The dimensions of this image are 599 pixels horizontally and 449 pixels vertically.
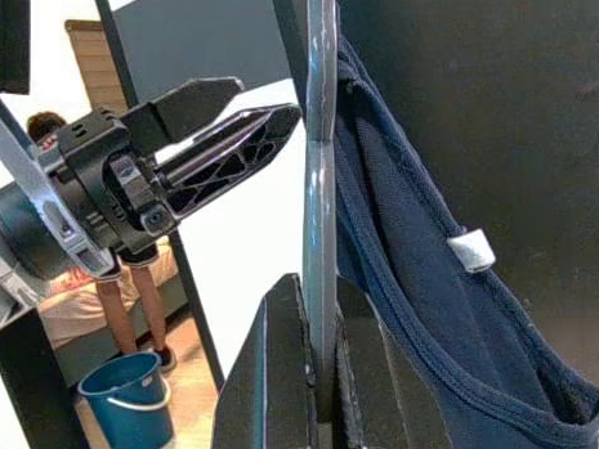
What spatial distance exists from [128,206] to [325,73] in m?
0.146

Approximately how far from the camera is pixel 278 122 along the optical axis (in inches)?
8.29

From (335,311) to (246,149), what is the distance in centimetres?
13.7

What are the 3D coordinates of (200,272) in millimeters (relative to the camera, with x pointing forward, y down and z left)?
(1023, 94, 198)

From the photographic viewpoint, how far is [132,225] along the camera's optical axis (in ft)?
0.692

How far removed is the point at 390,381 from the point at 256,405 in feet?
0.063

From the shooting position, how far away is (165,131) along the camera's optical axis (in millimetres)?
231

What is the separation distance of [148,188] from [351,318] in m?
0.144

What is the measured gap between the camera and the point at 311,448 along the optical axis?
0.214ft

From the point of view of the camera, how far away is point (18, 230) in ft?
0.695

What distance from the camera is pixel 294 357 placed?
7.8 cm

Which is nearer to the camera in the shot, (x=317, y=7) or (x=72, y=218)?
(x=317, y=7)

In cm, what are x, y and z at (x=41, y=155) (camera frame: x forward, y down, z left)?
(19.8, -2.8, 10.2)

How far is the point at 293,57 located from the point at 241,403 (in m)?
0.917

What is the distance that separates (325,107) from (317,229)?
2.0 centimetres

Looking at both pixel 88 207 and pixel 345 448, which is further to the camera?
pixel 88 207

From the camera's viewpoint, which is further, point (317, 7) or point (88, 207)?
point (88, 207)

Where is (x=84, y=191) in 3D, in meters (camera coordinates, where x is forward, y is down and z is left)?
(0.202, -0.014, 0.086)

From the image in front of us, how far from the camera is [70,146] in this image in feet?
0.660

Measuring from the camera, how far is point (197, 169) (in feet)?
0.736

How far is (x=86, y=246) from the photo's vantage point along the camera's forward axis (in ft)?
0.684
